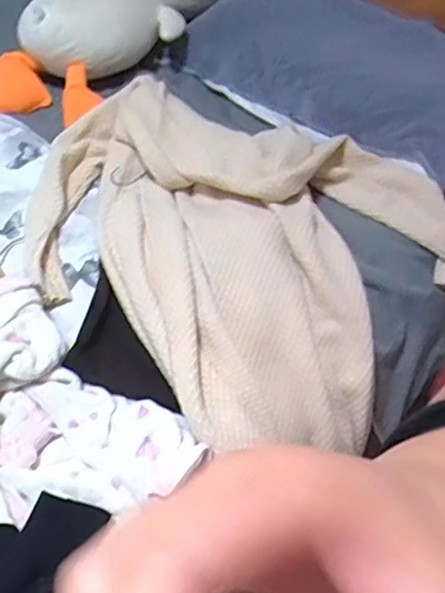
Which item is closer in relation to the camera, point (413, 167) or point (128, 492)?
point (128, 492)

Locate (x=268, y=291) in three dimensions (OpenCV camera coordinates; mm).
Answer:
(69, -7, 867)

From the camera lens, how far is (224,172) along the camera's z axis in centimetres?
101.6

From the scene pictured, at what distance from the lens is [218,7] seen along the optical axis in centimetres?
130.0

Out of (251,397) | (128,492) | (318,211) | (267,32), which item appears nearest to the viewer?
(128,492)

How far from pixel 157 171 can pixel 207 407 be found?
469 millimetres

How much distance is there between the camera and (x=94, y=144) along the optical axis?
43.90 inches

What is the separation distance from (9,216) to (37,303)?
0.316 meters

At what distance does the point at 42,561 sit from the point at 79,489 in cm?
11.4

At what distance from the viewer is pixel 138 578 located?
10.6 cm

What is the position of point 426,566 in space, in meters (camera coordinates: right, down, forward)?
(0.047, 0.062, 0.133)

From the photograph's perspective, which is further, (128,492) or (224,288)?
(224,288)

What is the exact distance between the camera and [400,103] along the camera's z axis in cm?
108.0

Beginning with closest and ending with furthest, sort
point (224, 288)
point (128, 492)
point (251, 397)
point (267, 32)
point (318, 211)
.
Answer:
point (128, 492)
point (251, 397)
point (224, 288)
point (318, 211)
point (267, 32)

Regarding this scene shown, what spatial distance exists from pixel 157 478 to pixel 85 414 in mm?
133

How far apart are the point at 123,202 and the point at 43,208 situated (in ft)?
0.528

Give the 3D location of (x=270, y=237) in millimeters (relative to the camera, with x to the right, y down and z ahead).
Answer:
(77, -95, 932)

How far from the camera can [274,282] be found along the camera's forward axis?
0.881 meters

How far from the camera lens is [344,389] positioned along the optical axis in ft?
2.870

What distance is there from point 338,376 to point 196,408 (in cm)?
25.1

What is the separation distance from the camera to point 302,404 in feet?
2.706

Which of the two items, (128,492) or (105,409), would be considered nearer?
(128,492)

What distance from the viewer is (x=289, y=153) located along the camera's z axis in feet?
3.334
